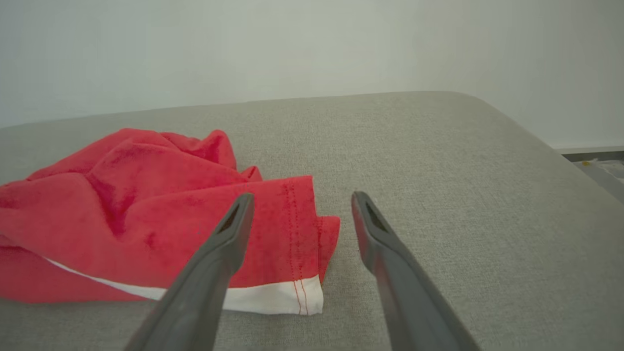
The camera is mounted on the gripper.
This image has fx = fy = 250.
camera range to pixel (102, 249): 15.1 centimeters
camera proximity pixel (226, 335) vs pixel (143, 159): pixel (226, 335)
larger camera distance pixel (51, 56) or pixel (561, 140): pixel (561, 140)
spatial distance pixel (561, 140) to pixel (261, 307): 103.5 centimeters
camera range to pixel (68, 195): 17.9 centimeters
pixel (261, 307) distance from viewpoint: 15.8 centimeters
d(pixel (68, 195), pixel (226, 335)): 16.1 centimeters
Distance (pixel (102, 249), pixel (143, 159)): 7.4 centimeters
